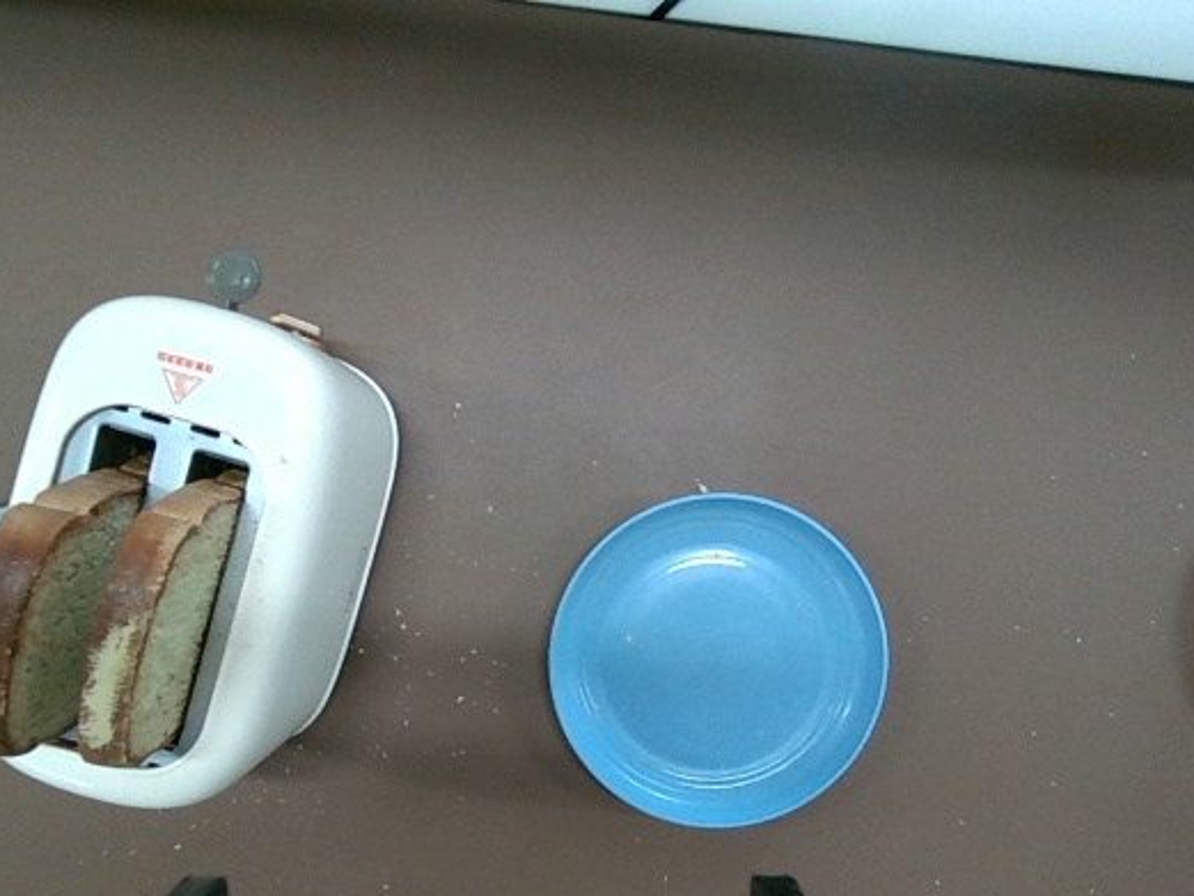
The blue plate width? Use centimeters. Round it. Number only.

20

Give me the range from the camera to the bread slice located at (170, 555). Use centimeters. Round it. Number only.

31

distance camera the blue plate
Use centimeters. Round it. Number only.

53

